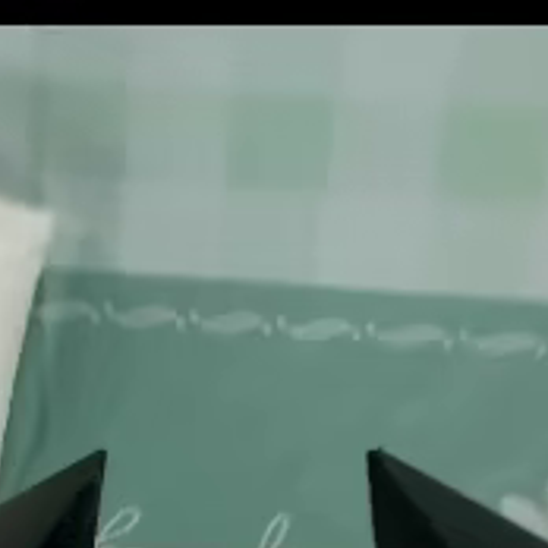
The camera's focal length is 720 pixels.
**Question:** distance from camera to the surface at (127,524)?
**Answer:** ~0.320 m.

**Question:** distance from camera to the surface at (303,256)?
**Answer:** ~0.298 m.

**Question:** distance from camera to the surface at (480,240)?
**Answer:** ~0.293 m.

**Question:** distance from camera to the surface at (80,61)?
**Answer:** ~0.291 m.

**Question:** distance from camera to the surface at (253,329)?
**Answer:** ~0.304 m.

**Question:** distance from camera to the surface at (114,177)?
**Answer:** ~0.298 m.

